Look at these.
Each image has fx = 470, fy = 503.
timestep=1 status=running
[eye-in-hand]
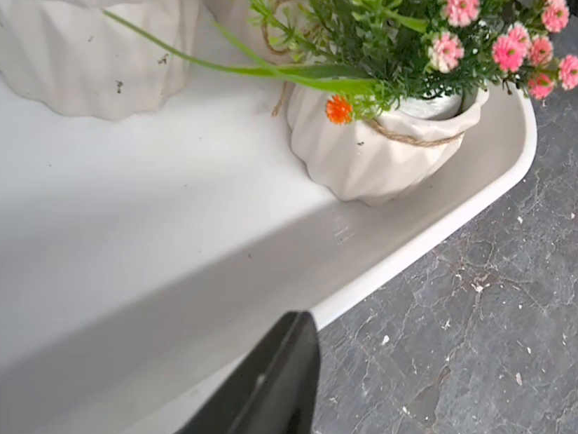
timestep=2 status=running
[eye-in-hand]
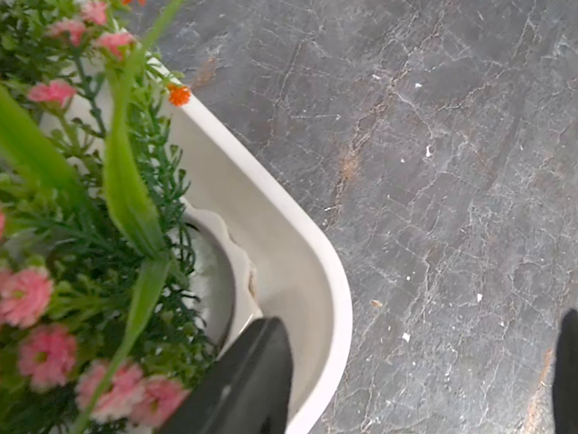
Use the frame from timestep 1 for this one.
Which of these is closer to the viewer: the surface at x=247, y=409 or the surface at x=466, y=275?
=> It looks like the surface at x=247, y=409 is nearer.
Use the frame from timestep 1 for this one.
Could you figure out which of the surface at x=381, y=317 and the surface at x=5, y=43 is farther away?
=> The surface at x=381, y=317 sits farther back.
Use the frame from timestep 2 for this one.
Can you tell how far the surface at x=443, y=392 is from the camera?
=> Estimated at 0.255 meters.
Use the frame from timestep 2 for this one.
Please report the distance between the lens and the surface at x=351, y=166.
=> Estimated at 0.290 meters.
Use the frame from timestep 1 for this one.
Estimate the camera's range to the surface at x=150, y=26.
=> I'd say 0.222 meters.
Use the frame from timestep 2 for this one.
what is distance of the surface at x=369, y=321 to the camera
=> Approximately 0.268 meters.
